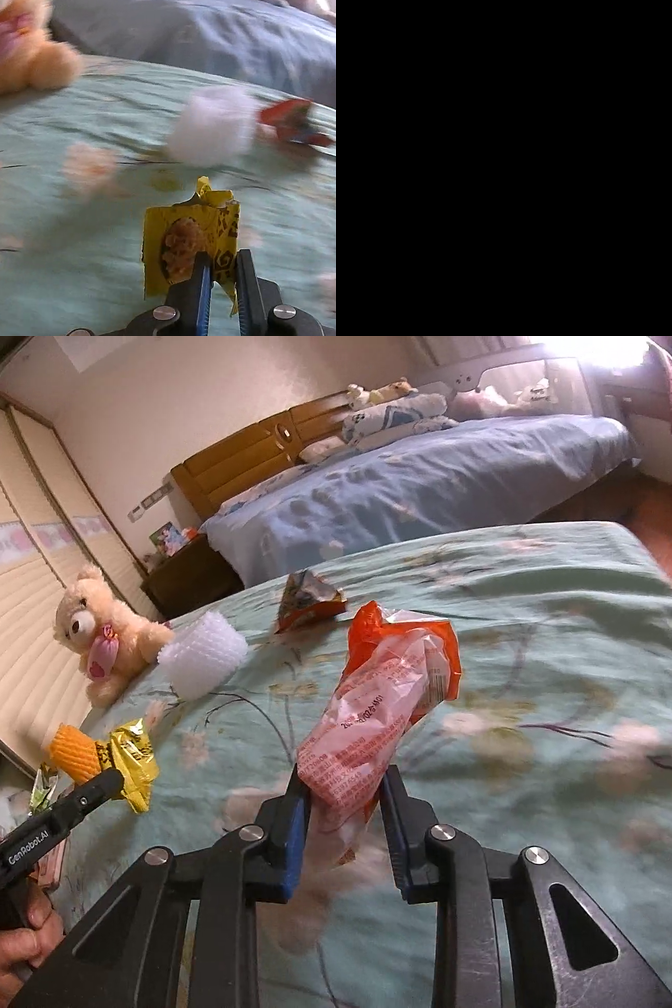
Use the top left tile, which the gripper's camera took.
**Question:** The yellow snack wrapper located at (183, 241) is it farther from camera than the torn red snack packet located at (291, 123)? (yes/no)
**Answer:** No

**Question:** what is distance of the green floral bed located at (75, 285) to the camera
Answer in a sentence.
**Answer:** The camera is 0.150 m from the green floral bed located at (75, 285).

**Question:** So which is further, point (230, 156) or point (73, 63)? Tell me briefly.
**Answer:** point (73, 63)

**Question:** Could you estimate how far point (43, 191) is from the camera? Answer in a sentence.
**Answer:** I'd estimate 0.203 m.

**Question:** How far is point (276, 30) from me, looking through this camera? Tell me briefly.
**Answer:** 0.520 m.

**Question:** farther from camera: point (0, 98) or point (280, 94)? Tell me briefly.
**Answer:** Farther: point (280, 94)

